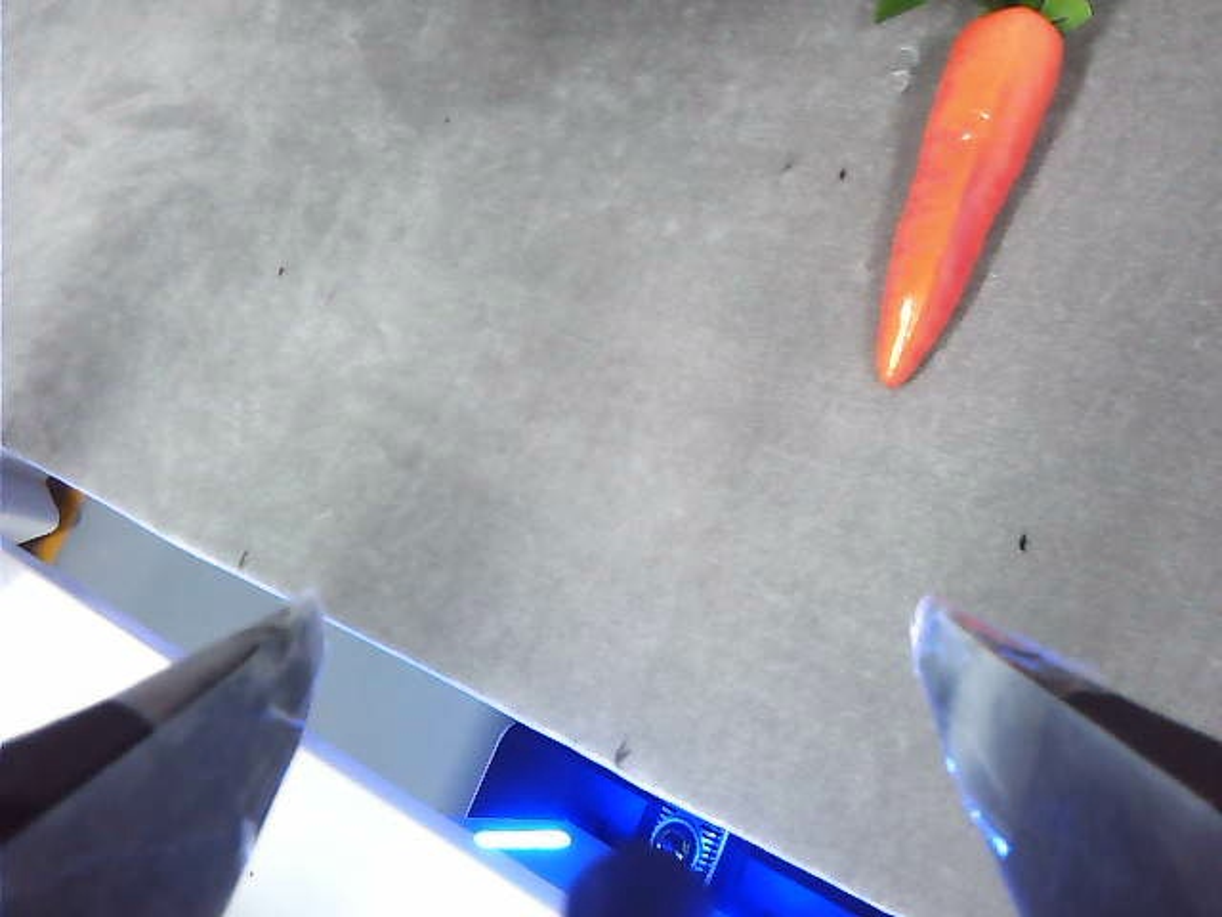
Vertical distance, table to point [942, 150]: 3.0 centimetres
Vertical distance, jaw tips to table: 19.1 centimetres
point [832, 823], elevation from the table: 0.0 centimetres
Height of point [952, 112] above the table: 3.3 centimetres
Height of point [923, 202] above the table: 2.7 centimetres
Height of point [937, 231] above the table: 2.7 centimetres
